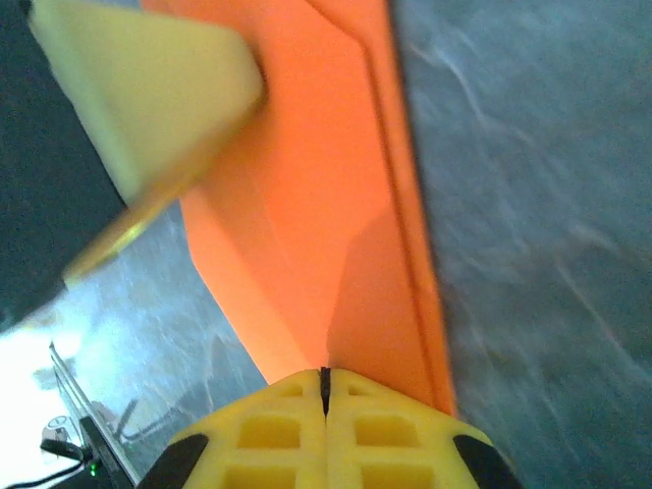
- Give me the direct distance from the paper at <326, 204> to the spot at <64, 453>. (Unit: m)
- roughly 0.454 m
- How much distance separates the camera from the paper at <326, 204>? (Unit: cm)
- roughly 8.2 cm
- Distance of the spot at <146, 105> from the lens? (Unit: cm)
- roughly 7.1 cm
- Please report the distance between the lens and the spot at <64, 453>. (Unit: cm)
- roughly 38.6 cm
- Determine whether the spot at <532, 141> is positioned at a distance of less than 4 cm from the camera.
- no
